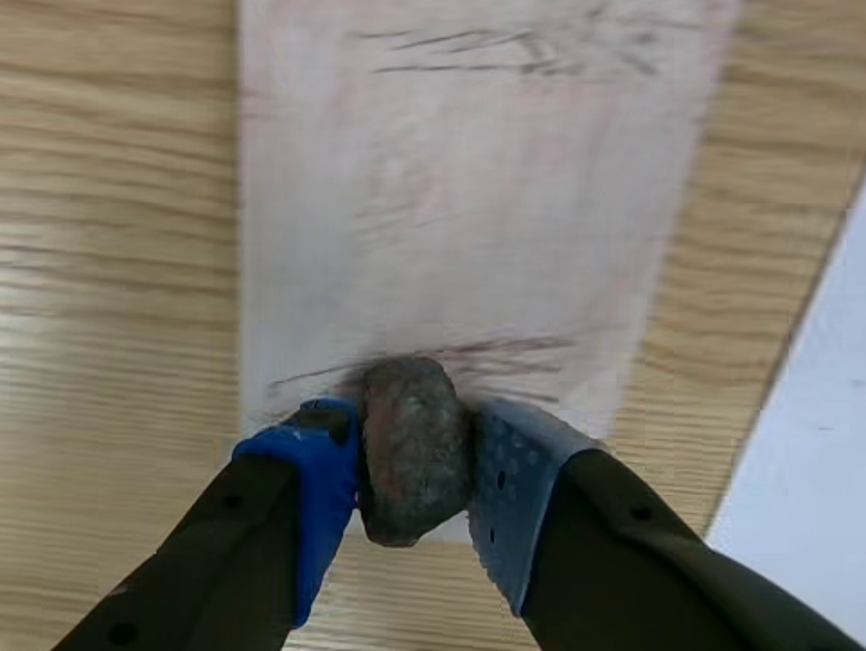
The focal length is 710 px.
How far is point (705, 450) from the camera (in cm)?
13.0
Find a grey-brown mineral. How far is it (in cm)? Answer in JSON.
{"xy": [412, 441], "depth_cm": 12.8}
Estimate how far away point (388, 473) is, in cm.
13.0
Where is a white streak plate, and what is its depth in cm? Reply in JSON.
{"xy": [471, 213], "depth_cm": 9.8}
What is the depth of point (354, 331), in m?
0.109
